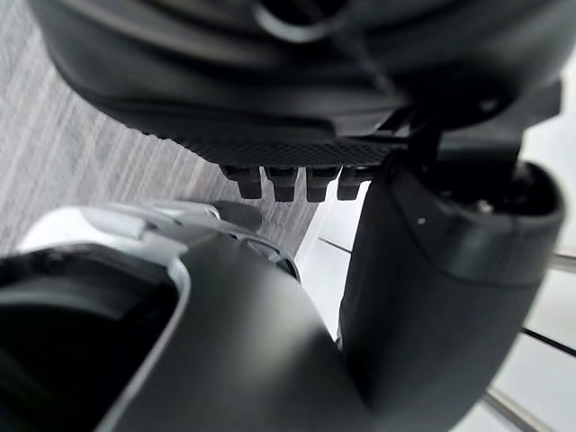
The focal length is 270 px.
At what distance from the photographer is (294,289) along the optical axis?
0.093 metres

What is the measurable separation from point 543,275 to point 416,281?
0.84 inches

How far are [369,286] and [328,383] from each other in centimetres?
2.7

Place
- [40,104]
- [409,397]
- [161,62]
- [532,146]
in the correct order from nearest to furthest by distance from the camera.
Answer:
[161,62] → [409,397] → [532,146] → [40,104]

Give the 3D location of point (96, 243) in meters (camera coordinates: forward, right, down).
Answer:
(0.065, -0.049, 0.003)

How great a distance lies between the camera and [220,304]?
0.065 metres

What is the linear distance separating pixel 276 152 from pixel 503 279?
61mm

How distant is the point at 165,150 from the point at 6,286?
0.615 meters

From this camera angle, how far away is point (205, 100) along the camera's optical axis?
0.049m

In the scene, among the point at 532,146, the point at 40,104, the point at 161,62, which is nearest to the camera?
the point at 161,62

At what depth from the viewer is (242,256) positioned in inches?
3.31

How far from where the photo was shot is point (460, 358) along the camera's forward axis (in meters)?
0.057

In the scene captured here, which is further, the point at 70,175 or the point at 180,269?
the point at 70,175

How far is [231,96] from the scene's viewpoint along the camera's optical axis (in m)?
0.048

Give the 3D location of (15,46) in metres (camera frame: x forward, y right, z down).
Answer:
(0.486, -0.539, -0.350)

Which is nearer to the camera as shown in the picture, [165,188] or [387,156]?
[387,156]

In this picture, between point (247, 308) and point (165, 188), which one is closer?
point (247, 308)

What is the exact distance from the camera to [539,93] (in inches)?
1.74

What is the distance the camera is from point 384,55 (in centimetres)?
4.1

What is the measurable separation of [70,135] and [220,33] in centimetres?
68.4

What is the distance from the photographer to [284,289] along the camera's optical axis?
8.6 cm

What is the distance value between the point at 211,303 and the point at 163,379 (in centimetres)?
1.8

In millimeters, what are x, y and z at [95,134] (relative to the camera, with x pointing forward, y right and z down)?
(544, -414, -195)
